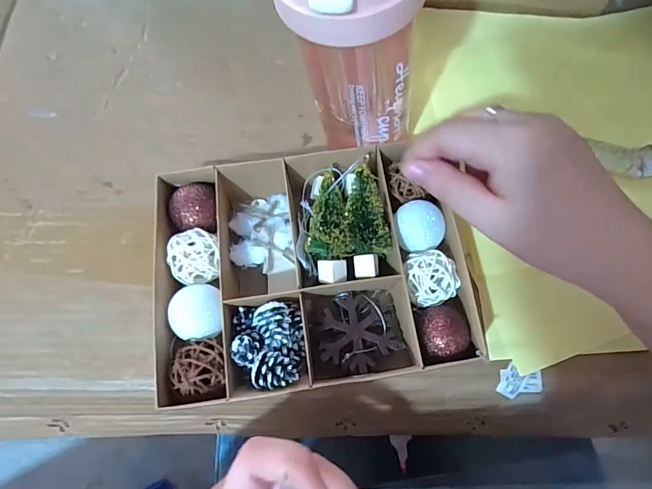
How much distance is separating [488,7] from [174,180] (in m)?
0.340

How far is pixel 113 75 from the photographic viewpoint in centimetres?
40.4

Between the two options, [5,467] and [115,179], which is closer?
[115,179]

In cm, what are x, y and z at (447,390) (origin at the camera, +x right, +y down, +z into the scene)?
(8.8, 10.6, 30.1)

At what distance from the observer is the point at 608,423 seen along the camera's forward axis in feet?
1.079

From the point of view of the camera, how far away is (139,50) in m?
0.416

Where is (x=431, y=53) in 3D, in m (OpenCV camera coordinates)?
(0.098, -0.176, 0.386)

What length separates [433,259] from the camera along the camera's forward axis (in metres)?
0.287

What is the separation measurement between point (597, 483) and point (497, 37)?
41.9 centimetres

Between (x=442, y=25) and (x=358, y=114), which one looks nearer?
(x=358, y=114)

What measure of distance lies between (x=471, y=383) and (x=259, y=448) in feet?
0.539

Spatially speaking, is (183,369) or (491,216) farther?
(183,369)

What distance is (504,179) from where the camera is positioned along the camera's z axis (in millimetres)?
211

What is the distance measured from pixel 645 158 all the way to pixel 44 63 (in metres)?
0.528

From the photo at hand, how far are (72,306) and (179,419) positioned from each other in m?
0.120

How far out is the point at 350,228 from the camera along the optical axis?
0.288 meters

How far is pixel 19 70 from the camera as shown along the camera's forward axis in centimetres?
40.7

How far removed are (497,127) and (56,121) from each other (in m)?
0.369

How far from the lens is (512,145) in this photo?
0.675 ft

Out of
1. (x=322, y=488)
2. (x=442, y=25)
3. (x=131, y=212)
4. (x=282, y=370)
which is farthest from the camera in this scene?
(x=442, y=25)

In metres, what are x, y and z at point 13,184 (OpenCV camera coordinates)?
(-0.252, -0.049, 0.370)

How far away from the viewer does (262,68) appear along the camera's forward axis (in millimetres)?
396

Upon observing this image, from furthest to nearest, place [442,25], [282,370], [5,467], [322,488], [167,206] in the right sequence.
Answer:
[5,467] > [442,25] > [167,206] > [282,370] > [322,488]
